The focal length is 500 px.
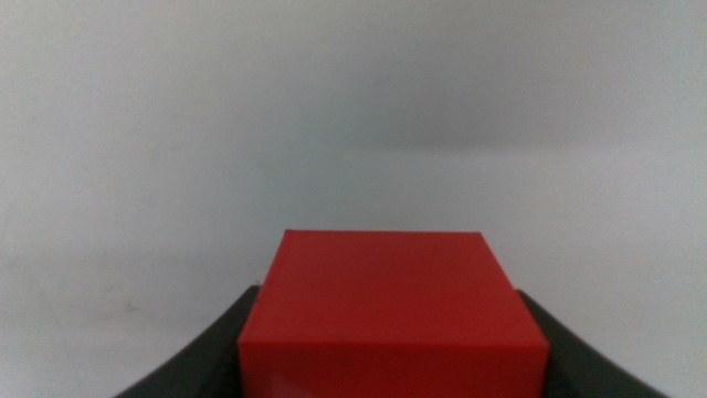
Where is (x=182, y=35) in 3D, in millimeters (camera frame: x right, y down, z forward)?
(-64, -60, 187)

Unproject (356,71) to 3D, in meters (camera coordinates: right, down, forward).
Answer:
(0.001, -0.047, 0.185)

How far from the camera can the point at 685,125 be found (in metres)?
0.181

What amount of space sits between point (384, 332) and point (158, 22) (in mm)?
154

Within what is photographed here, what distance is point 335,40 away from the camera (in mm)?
183

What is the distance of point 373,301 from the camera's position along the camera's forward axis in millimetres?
98

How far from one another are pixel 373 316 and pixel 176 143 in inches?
5.30

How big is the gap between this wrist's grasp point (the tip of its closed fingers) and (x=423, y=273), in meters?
0.020

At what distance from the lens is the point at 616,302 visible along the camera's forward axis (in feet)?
0.649

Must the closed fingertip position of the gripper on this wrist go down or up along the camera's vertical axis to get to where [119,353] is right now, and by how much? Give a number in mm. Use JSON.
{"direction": "down", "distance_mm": 37}

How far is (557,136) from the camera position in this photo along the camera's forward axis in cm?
18.5

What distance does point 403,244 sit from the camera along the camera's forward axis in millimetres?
124

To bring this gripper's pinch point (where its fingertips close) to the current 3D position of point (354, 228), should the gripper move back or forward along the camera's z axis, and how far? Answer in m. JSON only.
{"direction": "forward", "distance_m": 0.081}

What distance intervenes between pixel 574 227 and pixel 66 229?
0.206 meters

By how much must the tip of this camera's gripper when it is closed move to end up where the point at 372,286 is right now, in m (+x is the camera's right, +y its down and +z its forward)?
(-0.003, -0.013, -0.015)

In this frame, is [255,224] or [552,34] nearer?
[552,34]

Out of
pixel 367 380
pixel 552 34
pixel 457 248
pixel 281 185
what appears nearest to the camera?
pixel 367 380

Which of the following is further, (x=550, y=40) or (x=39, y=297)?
(x=39, y=297)

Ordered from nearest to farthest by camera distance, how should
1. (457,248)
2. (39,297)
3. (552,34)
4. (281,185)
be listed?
(457,248)
(552,34)
(281,185)
(39,297)

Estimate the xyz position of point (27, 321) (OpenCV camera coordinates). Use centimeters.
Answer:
(-14.5, 5.5, 22.3)

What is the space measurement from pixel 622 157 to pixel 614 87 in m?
0.026

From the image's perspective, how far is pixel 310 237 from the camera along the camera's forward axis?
0.423ft

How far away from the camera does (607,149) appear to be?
18.5cm

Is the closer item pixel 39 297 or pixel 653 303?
pixel 653 303

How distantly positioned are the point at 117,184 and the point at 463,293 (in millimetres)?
157

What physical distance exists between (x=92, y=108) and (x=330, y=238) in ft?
0.416

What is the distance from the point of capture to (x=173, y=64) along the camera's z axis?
0.622 ft
